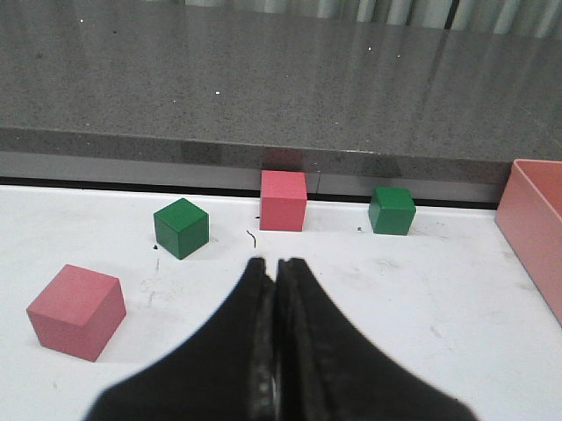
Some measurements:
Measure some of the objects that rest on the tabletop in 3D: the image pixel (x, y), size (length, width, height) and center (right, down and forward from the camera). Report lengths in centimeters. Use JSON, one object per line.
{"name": "red block", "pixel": [79, 311], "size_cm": [6.1, 6.0, 5.9], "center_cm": [-19.7, 10.4, 43.5]}
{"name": "green block", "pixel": [181, 227], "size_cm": [5.1, 4.9, 4.9], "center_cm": [-12.5, 2.7, 54.2]}

